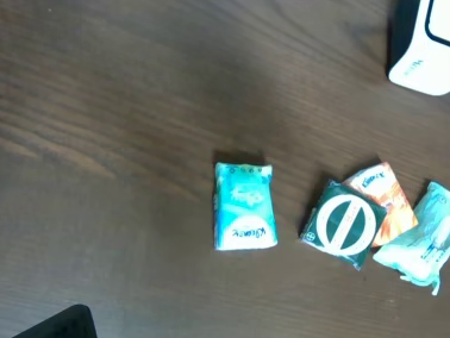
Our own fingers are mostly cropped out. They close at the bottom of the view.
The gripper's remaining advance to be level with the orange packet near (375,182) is 0.283 m.
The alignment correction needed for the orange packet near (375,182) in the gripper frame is 0.096 m right and 0.091 m down.
